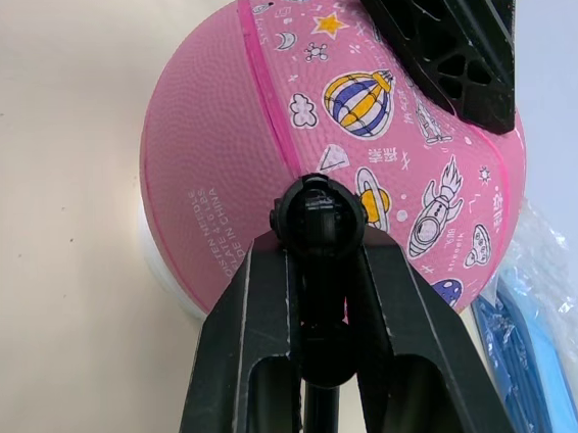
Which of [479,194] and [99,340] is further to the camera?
[99,340]

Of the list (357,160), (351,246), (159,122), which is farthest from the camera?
(159,122)

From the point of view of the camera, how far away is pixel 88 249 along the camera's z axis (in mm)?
204

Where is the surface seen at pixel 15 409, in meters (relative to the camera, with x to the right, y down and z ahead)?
(-0.110, 0.077, 0.156)

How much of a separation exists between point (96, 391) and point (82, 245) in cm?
7.2

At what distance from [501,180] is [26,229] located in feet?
0.663

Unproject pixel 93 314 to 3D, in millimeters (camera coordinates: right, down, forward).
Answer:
(-96, 48, 193)

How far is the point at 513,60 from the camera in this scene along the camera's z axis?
0.114 metres

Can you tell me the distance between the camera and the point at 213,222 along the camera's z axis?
114mm

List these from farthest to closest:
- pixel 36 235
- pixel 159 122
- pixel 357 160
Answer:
pixel 36 235 → pixel 159 122 → pixel 357 160

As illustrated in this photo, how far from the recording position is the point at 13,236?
18.0cm

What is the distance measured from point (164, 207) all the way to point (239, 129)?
39 mm

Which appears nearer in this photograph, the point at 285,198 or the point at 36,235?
the point at 285,198

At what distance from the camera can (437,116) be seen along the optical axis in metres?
0.116

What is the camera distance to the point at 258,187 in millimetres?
105

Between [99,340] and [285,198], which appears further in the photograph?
[99,340]

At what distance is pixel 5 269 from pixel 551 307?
1.951 ft

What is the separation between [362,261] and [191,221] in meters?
0.062

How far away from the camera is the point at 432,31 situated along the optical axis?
0.110 meters

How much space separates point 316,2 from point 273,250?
8.0 cm

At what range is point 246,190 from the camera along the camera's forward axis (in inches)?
4.19

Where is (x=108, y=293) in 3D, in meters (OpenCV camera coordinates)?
(-0.093, 0.040, 0.202)

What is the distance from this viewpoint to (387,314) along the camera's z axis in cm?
6.5
